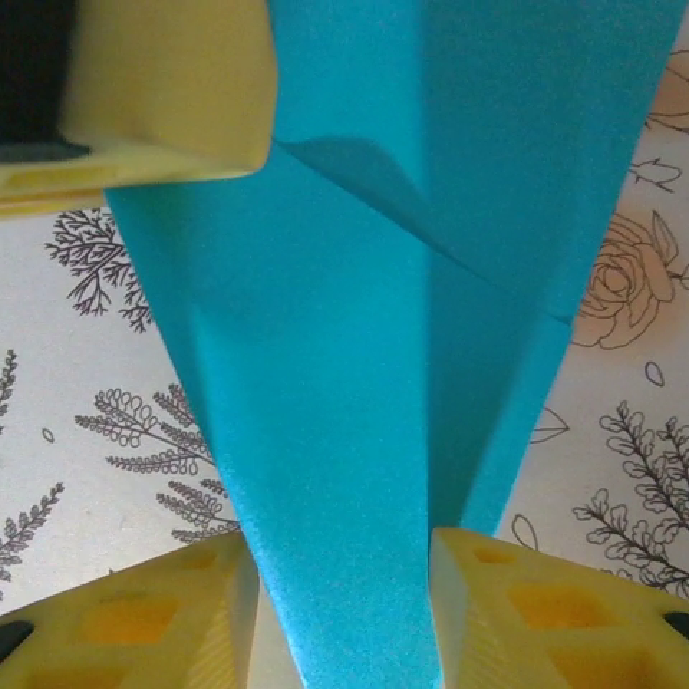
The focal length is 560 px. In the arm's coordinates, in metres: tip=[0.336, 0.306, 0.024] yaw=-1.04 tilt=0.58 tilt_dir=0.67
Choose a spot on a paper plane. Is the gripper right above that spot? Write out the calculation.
Paper plane: at (348, 373)
Going straight down, the gripper lands at: (346, 552)
Gap right in the image ≈ 0.002 m
Gap up in the image ≈ 0.030 m
Image right, in the arm's axes = (cos(yaw), sin(yaw)) = (cos(-1.04), sin(-1.04)) = (0.506, -0.862)
Image up, in the arm's axes = (-sin(yaw), cos(yaw)) = (0.862, 0.506)
Move = gap right × image right + gap up × image up = 0.002 × (0.506, -0.862) + 0.030 × (0.862, 0.506) = (0.027, 0.013) m
New position = tip + move = (0.336, 0.306) + (0.027, 0.013) = (0.363, 0.319) m
Length of the move = √(0.027² + 0.013²) = 0.030 m
Lined up (within 0.02 m)? 0.030 ≥ 0.02, so no
